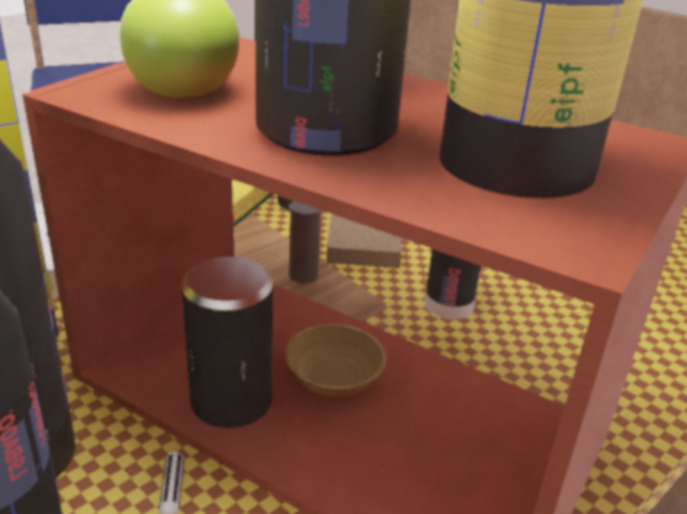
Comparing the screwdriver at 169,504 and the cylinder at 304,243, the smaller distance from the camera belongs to the screwdriver.
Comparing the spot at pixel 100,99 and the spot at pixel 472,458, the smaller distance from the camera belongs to the spot at pixel 100,99.
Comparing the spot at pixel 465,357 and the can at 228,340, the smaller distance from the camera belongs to the can at 228,340.
